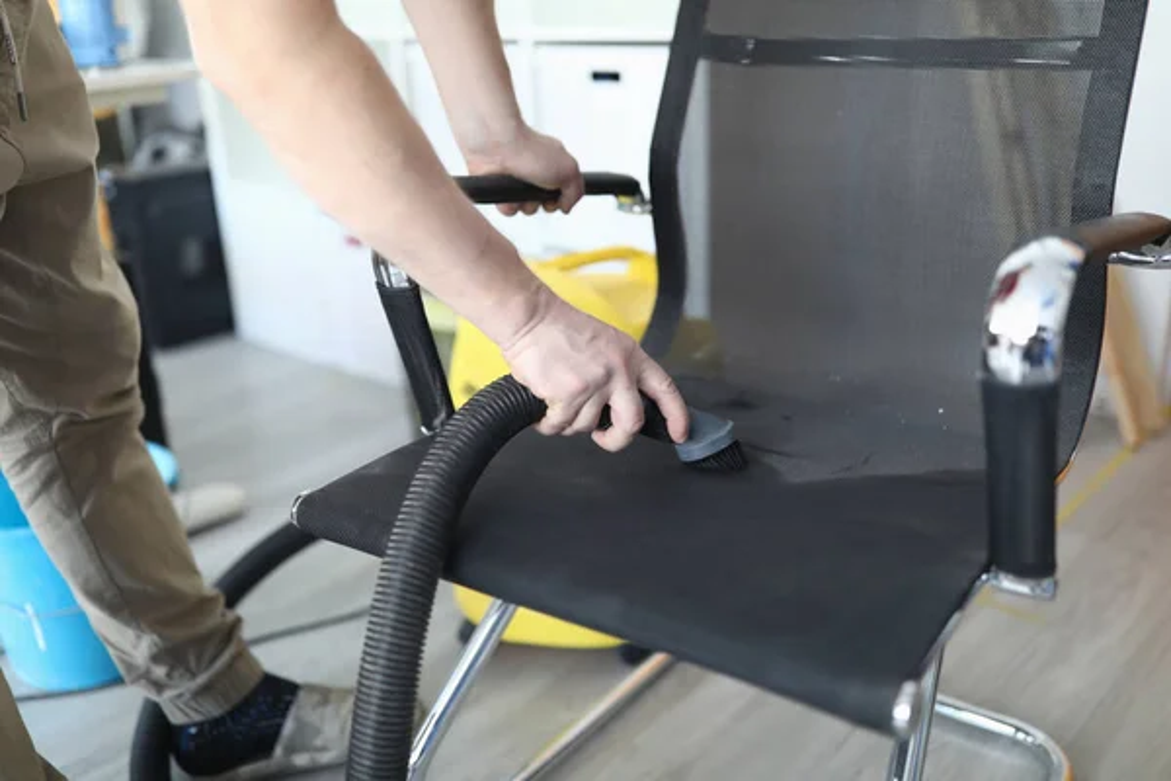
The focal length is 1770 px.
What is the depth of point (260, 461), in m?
2.572
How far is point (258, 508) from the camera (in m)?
2.406
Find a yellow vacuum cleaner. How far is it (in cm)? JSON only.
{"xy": [488, 364], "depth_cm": 188.2}
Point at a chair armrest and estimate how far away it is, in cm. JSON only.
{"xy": [543, 196], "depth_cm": 159.4}
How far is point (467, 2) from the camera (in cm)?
153.7
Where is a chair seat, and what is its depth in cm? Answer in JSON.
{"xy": [709, 555], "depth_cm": 132.4}
